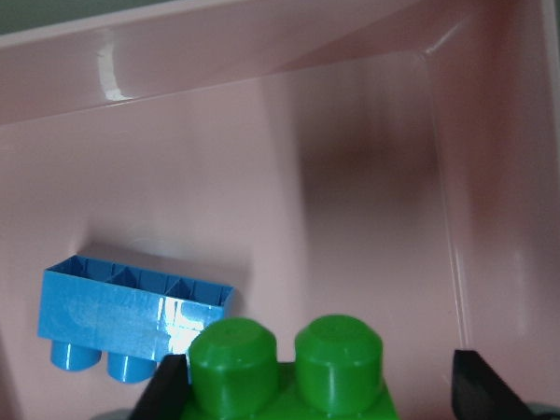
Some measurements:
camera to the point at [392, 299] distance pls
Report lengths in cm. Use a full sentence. The camera sees the point at [392, 299] at a depth of 25.4 centimetres.
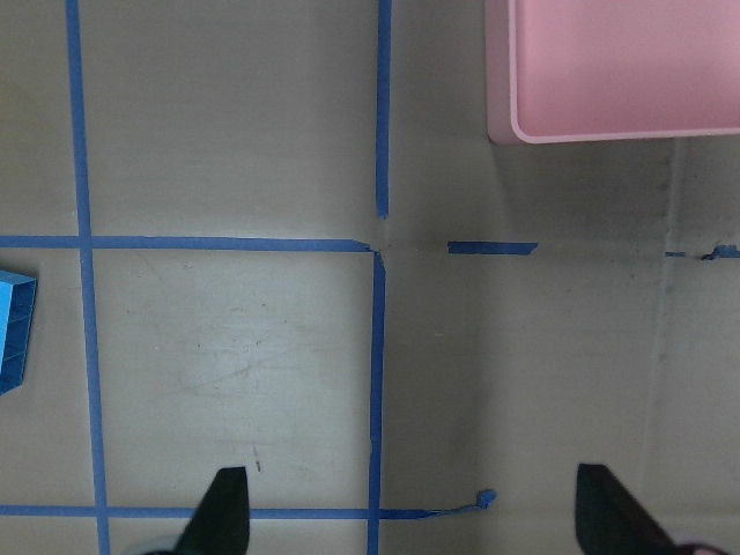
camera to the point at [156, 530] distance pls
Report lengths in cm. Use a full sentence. The camera sees the point at [156, 530] at a depth of 47.7 centimetres.
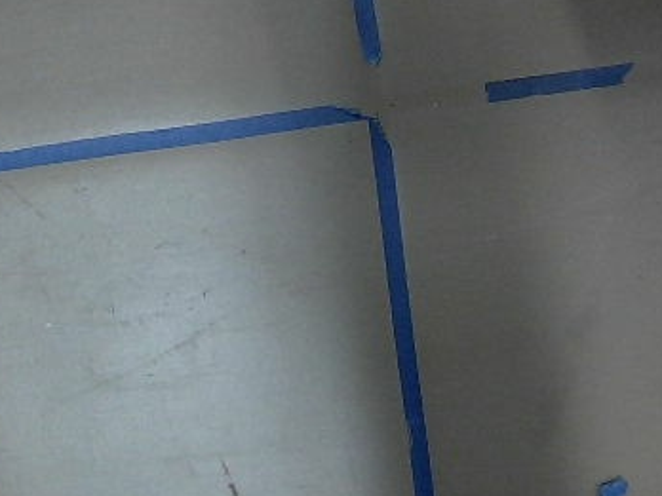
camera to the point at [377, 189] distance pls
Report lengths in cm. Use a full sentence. The camera sees the point at [377, 189] at a depth of 45.8 centimetres.
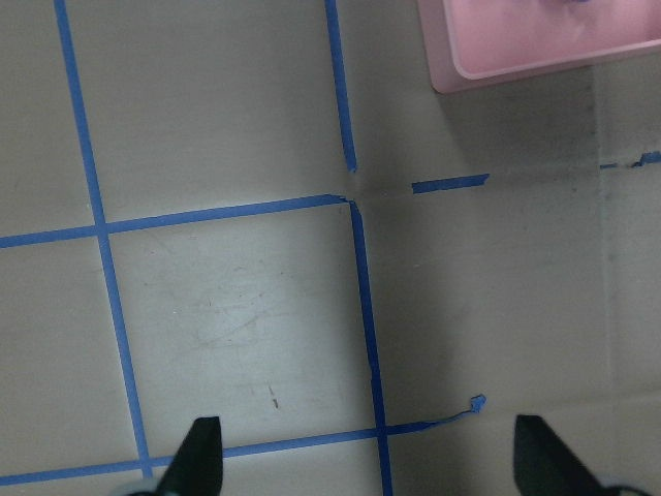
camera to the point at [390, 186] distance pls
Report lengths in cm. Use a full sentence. The camera sees the point at [390, 186] at a depth of 45.6 centimetres.
